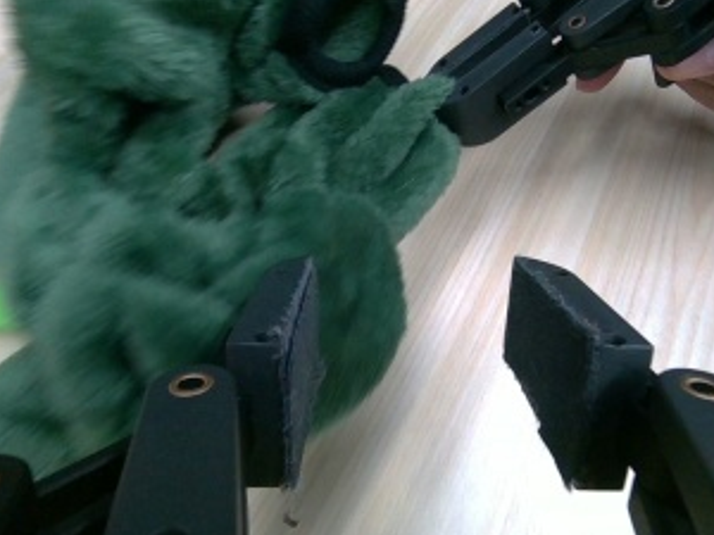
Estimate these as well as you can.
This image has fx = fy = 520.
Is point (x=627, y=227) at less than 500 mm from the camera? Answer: yes
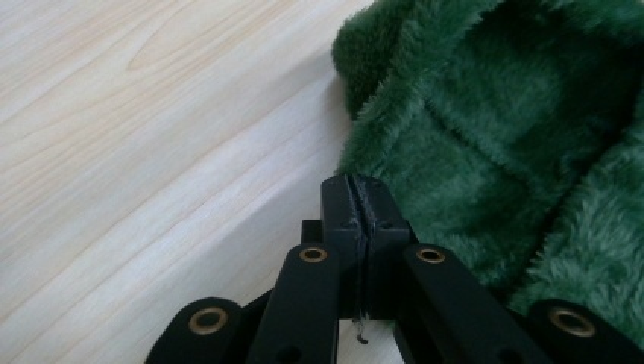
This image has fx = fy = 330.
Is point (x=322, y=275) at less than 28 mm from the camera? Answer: no
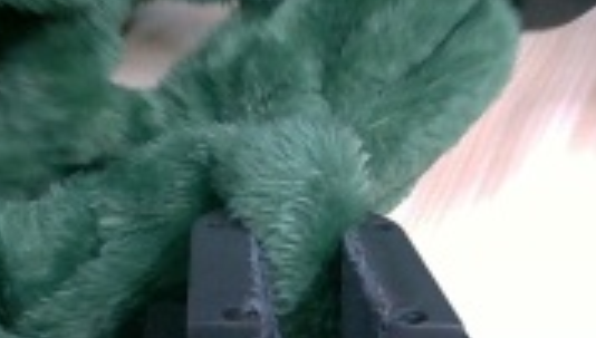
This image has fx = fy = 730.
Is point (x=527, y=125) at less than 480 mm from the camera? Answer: yes
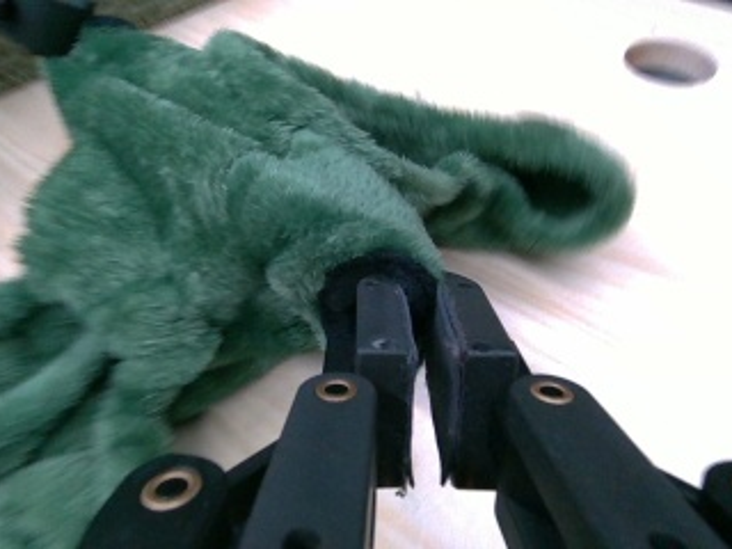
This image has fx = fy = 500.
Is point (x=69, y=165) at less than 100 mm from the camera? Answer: no
